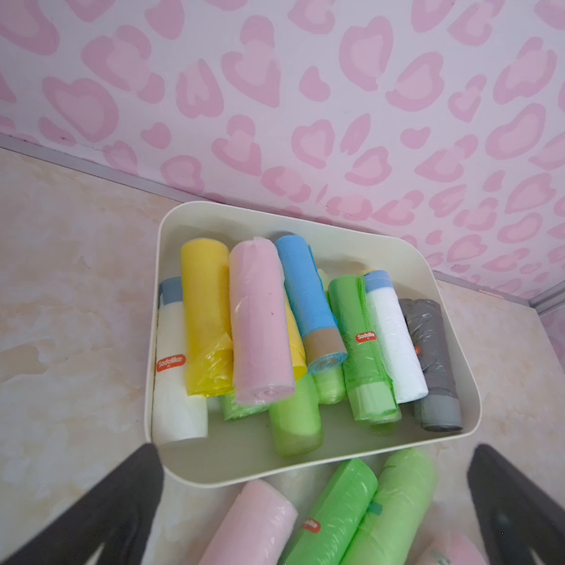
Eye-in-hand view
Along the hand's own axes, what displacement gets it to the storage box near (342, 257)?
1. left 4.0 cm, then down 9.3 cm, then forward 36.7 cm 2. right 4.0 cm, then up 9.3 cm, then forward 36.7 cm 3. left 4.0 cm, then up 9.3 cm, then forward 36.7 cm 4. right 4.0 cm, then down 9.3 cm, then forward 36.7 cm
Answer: 4
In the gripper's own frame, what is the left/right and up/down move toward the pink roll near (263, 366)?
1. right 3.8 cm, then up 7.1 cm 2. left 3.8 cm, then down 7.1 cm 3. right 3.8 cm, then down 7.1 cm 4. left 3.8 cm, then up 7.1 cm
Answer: 2
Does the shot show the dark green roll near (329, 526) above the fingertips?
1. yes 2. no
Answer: 2
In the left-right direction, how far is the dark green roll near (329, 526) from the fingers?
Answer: right 1.3 cm
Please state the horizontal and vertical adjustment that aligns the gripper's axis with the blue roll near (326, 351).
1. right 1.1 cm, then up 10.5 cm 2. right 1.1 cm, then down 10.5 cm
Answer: 2
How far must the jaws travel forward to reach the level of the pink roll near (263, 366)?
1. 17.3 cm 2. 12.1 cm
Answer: 2
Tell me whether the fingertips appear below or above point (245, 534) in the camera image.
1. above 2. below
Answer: 1
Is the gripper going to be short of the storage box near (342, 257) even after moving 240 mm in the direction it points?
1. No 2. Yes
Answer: 2
